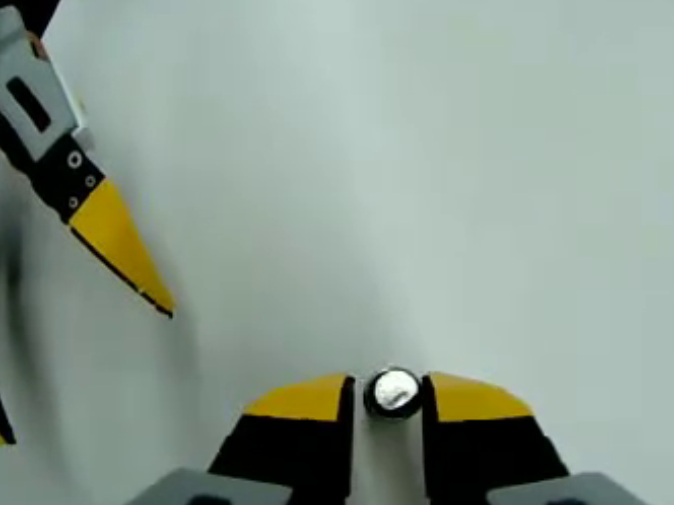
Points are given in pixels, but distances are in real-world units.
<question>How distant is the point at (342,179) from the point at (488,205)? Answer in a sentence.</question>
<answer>The straight-line distance between the point at (488,205) and the point at (342,179) is 6.9 cm.</answer>
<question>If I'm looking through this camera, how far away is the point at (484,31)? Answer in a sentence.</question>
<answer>The estimated depth of the point at (484,31) from the camera is 23.1 cm.</answer>
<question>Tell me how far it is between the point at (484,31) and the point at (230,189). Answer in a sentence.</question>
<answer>From the point at (484,31) to the point at (230,189) it is 18.3 cm.</answer>
